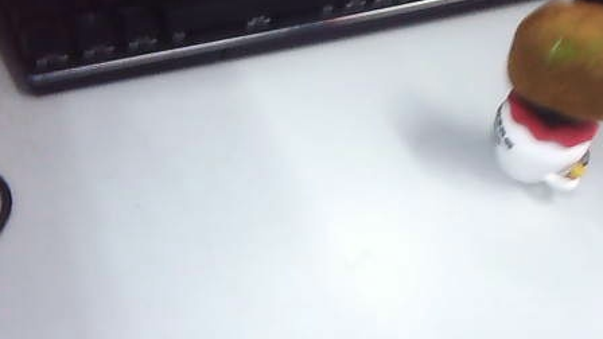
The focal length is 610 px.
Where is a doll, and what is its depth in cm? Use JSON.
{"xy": [580, 59], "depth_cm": 28.9}
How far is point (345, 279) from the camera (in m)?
0.290
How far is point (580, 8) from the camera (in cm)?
29.8
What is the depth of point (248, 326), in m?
0.263
